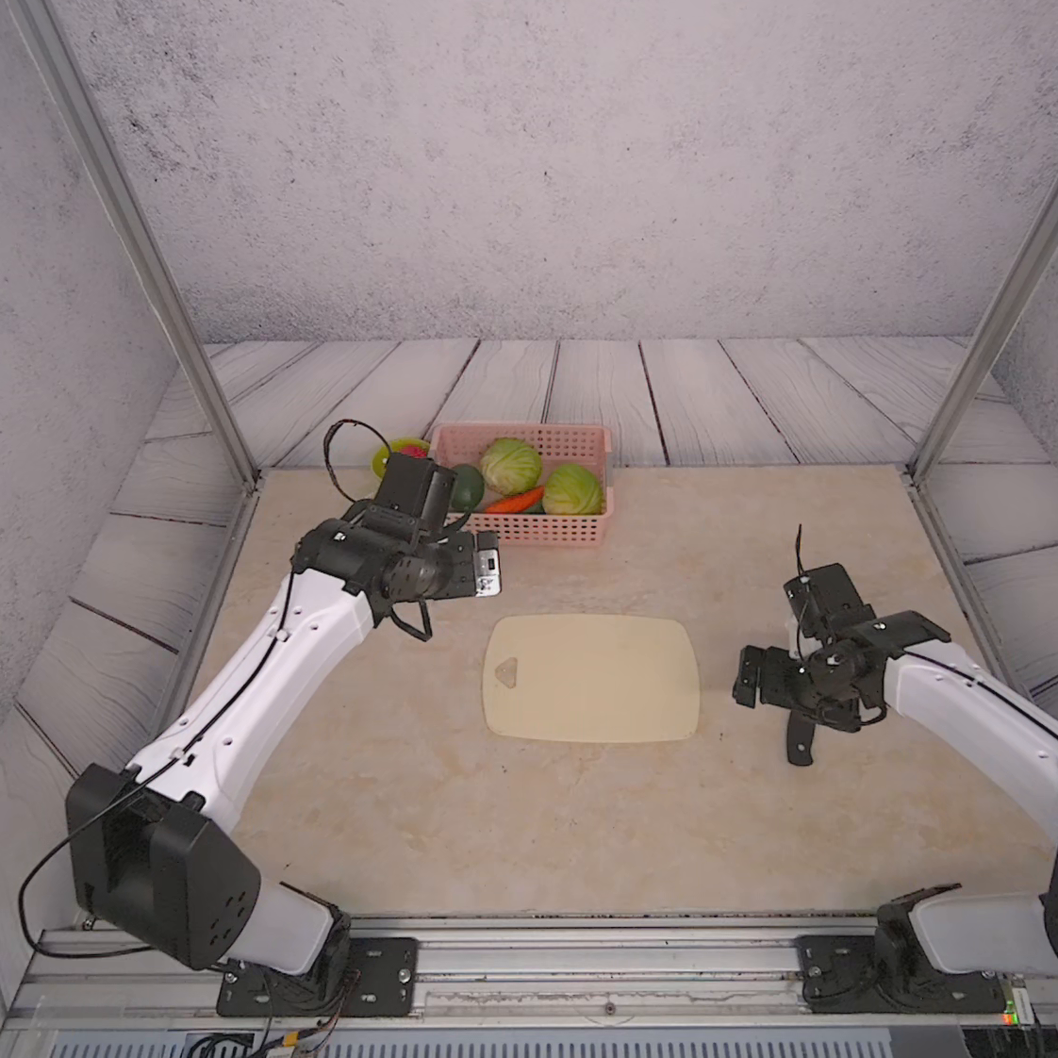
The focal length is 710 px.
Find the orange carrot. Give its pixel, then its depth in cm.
(518, 502), 115.3 cm
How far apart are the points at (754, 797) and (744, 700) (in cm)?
16.4
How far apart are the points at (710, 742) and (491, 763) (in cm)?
28.1
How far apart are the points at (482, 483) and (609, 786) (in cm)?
52.0
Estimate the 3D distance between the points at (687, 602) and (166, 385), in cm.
82.4
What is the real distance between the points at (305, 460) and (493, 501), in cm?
36.6
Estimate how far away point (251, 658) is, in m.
0.48
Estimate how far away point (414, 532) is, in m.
0.60
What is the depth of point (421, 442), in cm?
120.6
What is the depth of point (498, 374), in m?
1.12
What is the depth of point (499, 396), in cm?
115.6
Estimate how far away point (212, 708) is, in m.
0.46
